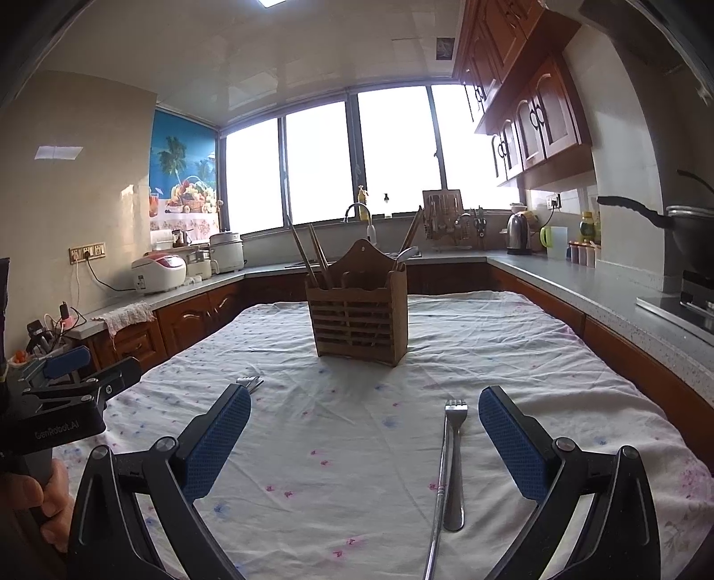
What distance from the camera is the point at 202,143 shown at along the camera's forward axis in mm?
1750

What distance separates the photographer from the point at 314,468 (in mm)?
201

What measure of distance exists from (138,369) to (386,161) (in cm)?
203.8

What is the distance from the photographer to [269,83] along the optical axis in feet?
4.721

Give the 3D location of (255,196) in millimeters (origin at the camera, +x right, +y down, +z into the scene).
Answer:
(-887, -902, 2027)

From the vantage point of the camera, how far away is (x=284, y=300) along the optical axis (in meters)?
1.489

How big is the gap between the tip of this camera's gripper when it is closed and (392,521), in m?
0.113

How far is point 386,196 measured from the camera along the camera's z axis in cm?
179.5

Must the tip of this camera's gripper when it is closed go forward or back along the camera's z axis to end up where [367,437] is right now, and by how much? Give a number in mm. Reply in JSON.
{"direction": "forward", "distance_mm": 107}

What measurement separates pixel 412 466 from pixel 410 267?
1182 millimetres

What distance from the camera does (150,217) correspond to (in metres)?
1.351

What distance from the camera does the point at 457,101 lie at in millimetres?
1584

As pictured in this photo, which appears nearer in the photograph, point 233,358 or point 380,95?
point 233,358

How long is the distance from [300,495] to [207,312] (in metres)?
1.270

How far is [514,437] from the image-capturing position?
0.244 feet

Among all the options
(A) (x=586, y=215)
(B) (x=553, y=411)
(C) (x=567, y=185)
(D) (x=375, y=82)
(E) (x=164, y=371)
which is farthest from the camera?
(D) (x=375, y=82)

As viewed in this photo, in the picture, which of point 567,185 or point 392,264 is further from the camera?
point 567,185

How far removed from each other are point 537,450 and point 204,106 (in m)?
2.526

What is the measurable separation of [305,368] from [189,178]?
2.106 meters

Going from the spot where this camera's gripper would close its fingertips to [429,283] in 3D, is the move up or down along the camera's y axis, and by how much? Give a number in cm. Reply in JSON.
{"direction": "up", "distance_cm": 14.1}

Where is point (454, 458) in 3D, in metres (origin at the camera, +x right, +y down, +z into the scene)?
(0.076, 0.126, 0.192)

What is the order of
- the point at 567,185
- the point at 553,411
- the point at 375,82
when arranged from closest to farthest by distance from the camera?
1. the point at 553,411
2. the point at 567,185
3. the point at 375,82

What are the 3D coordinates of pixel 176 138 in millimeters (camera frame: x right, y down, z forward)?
(-1426, -1276, 1448)

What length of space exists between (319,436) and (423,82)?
2.336m

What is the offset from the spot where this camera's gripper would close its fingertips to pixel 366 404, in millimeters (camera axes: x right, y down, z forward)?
(3, 74, 162)

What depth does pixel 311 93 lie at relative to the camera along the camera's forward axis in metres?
1.693

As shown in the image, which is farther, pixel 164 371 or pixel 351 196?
pixel 351 196
